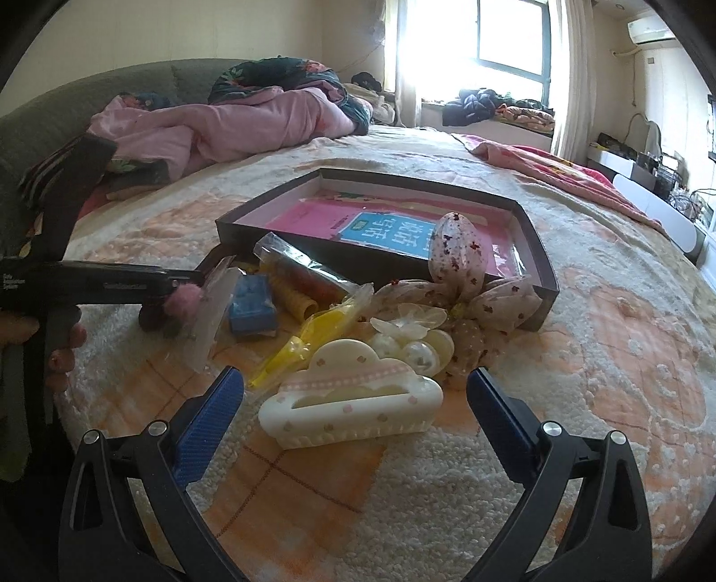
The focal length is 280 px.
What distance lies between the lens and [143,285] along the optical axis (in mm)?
132

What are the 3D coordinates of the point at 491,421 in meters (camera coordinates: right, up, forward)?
(0.048, -0.045, 0.081)

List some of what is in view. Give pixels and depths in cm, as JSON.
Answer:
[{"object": "shallow dark cardboard box", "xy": [543, 264], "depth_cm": 19.6}]

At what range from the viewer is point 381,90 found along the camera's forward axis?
2.164 m

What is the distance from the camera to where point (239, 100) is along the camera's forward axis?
665 mm

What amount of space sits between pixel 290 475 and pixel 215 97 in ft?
4.386

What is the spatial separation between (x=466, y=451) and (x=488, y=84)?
3.447m

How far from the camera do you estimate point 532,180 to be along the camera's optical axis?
54.6 cm

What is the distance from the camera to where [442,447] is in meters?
0.107

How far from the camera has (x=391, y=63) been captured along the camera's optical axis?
1.932 meters

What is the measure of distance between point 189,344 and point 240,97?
889 mm

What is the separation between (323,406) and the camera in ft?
0.327

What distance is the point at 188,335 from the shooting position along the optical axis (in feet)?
0.502

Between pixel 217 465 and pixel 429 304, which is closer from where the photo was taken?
pixel 217 465

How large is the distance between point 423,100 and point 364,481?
3.045 meters

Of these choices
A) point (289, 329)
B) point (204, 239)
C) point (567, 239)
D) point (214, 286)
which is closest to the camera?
point (214, 286)

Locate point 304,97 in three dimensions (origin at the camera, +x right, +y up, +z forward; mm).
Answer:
(-176, 682, 766)

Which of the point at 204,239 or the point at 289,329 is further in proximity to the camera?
the point at 204,239
